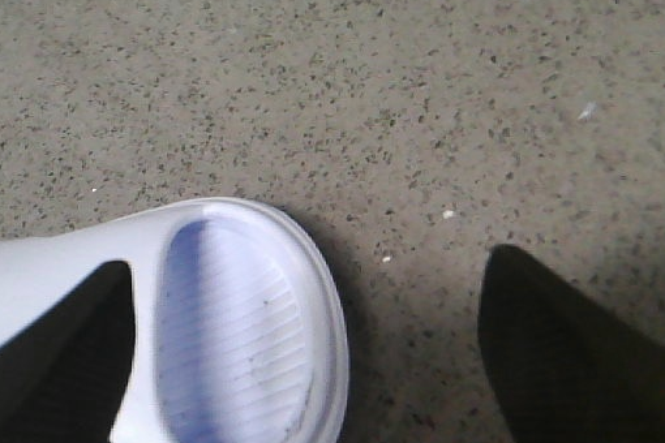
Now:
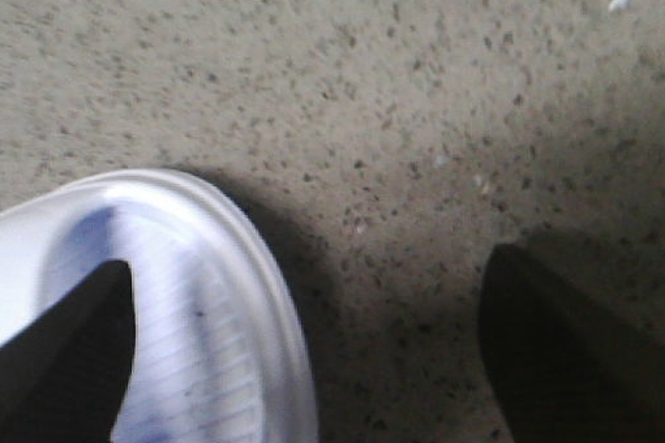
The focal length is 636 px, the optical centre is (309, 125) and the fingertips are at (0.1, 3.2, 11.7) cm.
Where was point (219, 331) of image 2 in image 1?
[280, 314]
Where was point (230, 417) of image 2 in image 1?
[283, 374]
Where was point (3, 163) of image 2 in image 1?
[108, 188]
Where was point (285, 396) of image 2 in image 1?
[328, 357]
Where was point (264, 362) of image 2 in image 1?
[314, 335]
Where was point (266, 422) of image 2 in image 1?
[313, 373]
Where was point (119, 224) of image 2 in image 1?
[209, 235]
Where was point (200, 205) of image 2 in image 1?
[277, 224]
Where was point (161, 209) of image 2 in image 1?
[247, 223]
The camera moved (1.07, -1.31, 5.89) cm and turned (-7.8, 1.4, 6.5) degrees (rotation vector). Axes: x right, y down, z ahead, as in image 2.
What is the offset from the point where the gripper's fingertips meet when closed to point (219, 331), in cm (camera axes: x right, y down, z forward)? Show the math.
In image 1: (280, 314)
Lens distortion: small
Without the rotation = (280, 314) rotated by (7.8, -1.4, -6.5) degrees = (282, 226)
Parallax in y = 226 − 331 = -105 px
Pixels from centre = 226 − 125 = 101 px
Depth = (focal length × move down − pixels from centre × move ahead) / parallax = (636 × (-1.31) − 101 × 5.89) / (-105) = (-833.16 − 594.89) / (-105) = -1428.05 / (-105) = 13.6 cm
Right of the camera = (x − centre x) × depth / focal length = (219 − 309) × 13.6 / 636 = -1.9 cm
Down from the camera = (y − centre y) × depth / focal length = (331 − 125) × 13.6 / 636 = 4.4 cm
Offset = (right, down, depth) − fingertips = (-1.9, 4.4, 13.6) − (0.1, 3.2, 11.7) = (-2.0, 1.2, 1.9) cm
Would closing now pinch that exact spot? maybe
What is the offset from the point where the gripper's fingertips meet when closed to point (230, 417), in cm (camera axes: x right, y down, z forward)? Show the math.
In image 1: (283, 374)
Lens distortion: small
Without the rotation = (283, 374) rotated by (7.8, -1.4, -6.5) degrees = (291, 281)
Parallax in y = 281 − 417 = -136 px
Pixels from centre = 281 − 125 = 156 px
Depth = (focal length × move down − pixels from centre × move ahead) / parallax = (636 × (-1.31) − 156 × 5.89) / (-136) = (-833.16 − 918.84) / (-136) = -1752 / (-136) = 12.9 cm
Right of the camera = (x − centre x) × depth / focal length = (230 − 309) × 12.9 / 636 = -1.6 cm
Down from the camera = (y − centre y) × depth / focal length = (417 − 125) × 12.9 / 636 = 5.9 cm
Offset = (right, down, depth) − fingertips = (-1.6, 5.9, 12.9) − (0.1, 3.2, 11.7) = (-1.7, 2.7, 1.2) cm
Would closing now pinch that exact spot? no
